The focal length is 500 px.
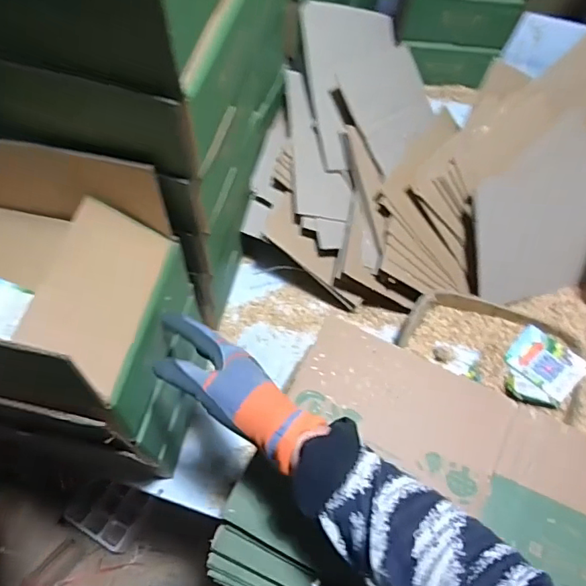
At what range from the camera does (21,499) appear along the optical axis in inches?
42.22

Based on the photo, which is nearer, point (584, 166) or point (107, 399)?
point (107, 399)

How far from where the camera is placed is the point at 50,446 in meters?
1.19

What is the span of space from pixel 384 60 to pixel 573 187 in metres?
0.34

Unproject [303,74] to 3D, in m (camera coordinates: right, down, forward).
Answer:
(0.015, -0.316, 0.784)

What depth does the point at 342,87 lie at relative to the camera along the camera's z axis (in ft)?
2.53

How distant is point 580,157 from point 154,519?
3.985 ft

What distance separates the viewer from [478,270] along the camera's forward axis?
2.497 ft

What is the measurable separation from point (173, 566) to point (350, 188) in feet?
3.50

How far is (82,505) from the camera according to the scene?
1208mm

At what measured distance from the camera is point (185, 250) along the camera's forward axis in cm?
55.3

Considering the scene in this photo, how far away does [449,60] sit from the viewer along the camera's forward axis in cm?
101.2

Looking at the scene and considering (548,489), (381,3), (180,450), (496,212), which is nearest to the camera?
(548,489)

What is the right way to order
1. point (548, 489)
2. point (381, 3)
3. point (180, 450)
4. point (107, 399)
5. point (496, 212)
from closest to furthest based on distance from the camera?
point (107, 399) < point (548, 489) < point (180, 450) < point (496, 212) < point (381, 3)

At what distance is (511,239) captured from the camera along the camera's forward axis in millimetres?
765

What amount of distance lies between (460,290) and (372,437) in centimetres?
29.9

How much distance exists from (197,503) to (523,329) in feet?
1.67

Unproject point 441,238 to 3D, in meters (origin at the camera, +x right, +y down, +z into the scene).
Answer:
(0.216, -0.076, 0.758)

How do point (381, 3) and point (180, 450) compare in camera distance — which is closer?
point (180, 450)

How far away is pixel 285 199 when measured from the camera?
2.513 ft

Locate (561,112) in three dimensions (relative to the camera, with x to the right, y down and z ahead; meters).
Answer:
(0.383, -0.253, 0.768)

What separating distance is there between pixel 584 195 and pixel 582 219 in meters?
0.04

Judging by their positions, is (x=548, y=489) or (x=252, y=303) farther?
(x=252, y=303)
